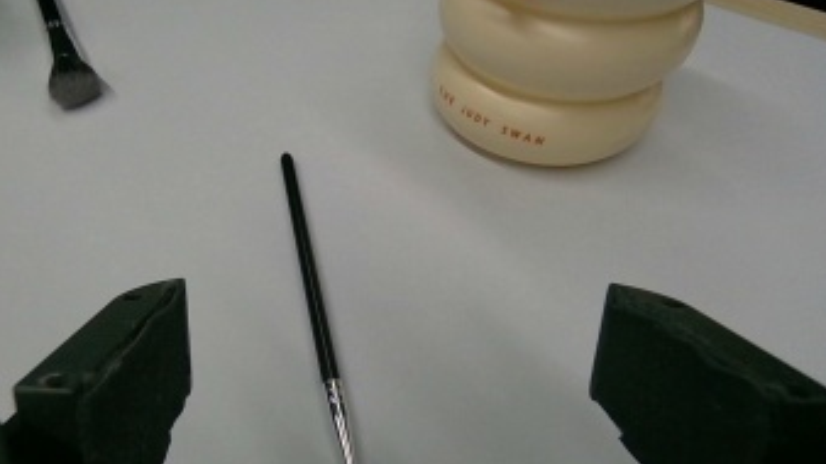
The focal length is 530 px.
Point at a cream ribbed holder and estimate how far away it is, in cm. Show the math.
Location: (565, 47)
Opposite edges: (433, 70), (673, 70)
Size in pixels = 673 - 433 = 240 px
Actual size ≈ 9.2 cm
Distance from the camera = focal length · actual size / size in pixels = 530 · 9.2 / 240 = 20.3 cm
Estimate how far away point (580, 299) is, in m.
0.187
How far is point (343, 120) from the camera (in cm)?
25.8
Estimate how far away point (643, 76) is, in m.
0.193
